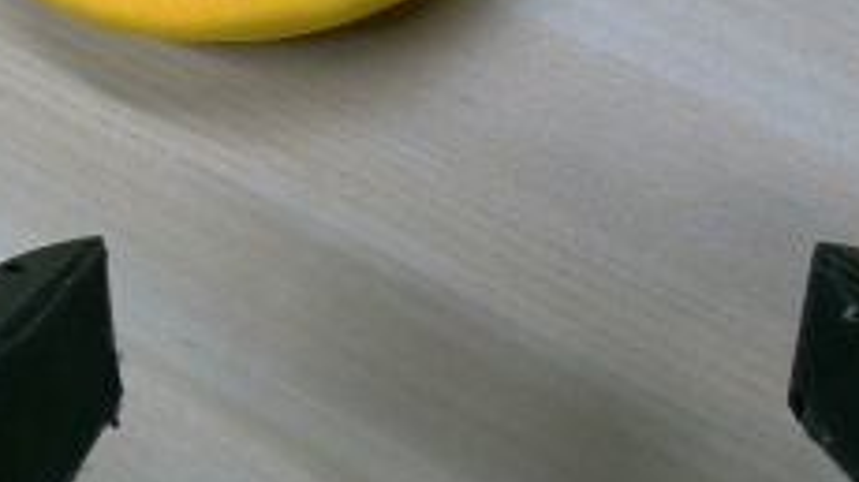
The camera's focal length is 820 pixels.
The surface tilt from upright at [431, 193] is 90°.
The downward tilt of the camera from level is 82°.
